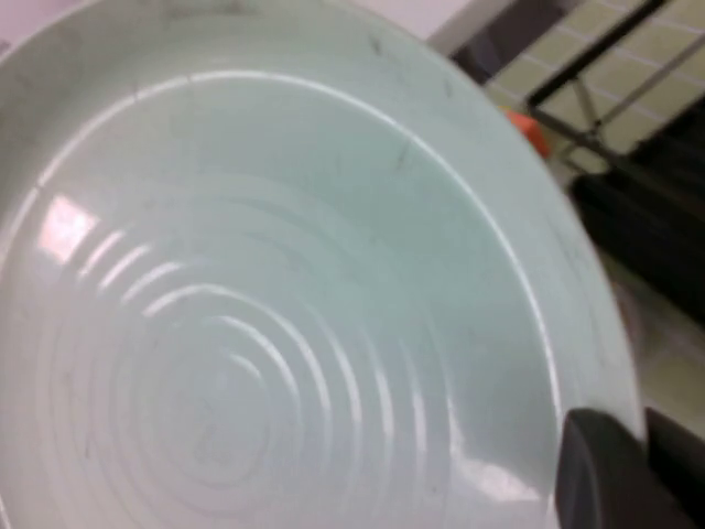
[INFO] lens-to-plate located at <275, 276> distance: 17.2 centimetres
[INFO] straight-line distance the plate located at <275, 276> to the surface at <608, 42>: 34.7 centimetres
[INFO] the surface at <522, 65> or the surface at <196, 45> nearer camera: the surface at <196, 45>
[INFO] real distance the surface at <169, 309> to the surface at <522, 65>: 54.0 centimetres
[INFO] distance between the surface at <196, 45> and the surface at <500, 77>: 52.3 centimetres
[INFO] Euclidean distance the surface at <150, 162> to the surface at <648, 462>: 14.1 centimetres
[INFO] which nearer the surface at <500, 77> vs the surface at <150, 162>: the surface at <150, 162>
